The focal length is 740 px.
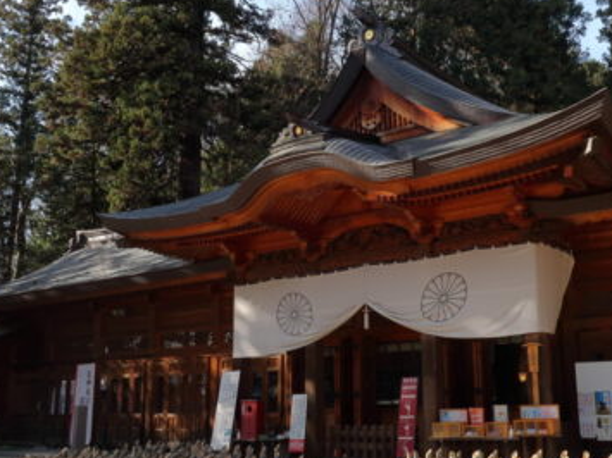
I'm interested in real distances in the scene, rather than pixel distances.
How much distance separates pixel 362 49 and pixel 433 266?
4919 millimetres

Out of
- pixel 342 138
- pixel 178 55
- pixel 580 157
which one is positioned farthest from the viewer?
pixel 178 55

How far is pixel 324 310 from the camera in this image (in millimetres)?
11783

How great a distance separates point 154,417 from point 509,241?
9.08 metres

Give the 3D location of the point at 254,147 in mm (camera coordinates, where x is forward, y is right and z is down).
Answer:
(24866, -1675, -2714)

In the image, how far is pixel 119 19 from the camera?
78.1 feet

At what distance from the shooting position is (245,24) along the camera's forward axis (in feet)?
83.8

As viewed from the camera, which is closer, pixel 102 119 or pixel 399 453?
pixel 399 453

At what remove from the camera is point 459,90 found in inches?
537

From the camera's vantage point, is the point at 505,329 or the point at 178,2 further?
the point at 178,2

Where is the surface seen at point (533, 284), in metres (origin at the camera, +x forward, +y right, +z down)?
(9.38, 2.96, 0.73)

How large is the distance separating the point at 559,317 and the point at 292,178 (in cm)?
434

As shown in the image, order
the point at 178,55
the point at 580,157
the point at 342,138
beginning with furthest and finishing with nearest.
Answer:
1. the point at 178,55
2. the point at 342,138
3. the point at 580,157

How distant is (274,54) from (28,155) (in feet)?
38.6

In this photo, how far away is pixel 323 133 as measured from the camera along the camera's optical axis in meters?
10.7

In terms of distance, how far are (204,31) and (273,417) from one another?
15399mm

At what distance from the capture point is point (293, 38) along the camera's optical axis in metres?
30.4

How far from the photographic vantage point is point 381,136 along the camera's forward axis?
1323cm

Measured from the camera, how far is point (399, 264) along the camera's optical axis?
10991mm

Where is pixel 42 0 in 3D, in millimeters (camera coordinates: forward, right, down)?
(34970, -11796, -10316)

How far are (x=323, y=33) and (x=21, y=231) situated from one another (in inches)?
651

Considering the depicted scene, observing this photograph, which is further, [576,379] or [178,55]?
[178,55]

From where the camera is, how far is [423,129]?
1263 cm
